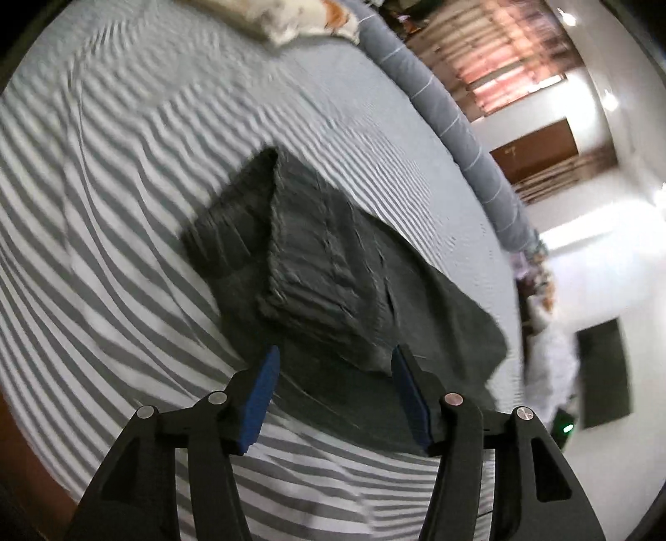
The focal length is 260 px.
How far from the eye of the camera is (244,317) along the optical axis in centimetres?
16.1

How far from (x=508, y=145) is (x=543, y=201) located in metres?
0.99

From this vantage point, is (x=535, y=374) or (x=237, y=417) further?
(x=535, y=374)

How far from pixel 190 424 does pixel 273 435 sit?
112mm

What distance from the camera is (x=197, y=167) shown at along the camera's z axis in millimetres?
167

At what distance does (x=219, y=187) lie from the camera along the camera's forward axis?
17.6 cm

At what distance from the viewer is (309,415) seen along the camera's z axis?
18.9 cm

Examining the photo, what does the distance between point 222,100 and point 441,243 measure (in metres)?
0.43

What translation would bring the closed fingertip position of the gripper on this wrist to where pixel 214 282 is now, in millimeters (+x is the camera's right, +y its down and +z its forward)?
(-78, -34, 26)

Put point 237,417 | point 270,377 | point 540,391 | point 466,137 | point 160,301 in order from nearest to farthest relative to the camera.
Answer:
point 237,417, point 270,377, point 160,301, point 466,137, point 540,391

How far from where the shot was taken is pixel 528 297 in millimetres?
1800

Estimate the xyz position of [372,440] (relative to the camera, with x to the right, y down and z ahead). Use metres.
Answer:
(0.041, 0.167, 0.229)

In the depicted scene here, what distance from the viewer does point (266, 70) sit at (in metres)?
0.25

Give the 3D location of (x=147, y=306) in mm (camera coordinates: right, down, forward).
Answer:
(-112, 15, 124)

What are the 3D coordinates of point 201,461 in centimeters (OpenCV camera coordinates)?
(-3.4, 4.6, 4.7)

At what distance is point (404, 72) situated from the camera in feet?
2.29

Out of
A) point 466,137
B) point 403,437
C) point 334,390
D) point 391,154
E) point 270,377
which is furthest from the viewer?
point 466,137

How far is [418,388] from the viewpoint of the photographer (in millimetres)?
81

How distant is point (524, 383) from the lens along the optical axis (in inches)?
56.18

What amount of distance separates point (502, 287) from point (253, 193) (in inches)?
40.11

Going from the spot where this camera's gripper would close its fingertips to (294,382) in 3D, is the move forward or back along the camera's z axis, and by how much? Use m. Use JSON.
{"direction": "forward", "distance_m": 0.052}

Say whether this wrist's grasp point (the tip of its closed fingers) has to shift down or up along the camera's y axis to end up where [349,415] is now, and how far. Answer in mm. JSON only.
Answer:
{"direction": "down", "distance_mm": 90}

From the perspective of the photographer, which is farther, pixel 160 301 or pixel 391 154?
pixel 391 154

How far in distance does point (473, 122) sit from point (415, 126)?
3.00 m

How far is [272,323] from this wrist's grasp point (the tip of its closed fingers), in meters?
0.06

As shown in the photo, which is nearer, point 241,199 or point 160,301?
point 160,301

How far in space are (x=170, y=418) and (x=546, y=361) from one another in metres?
2.17
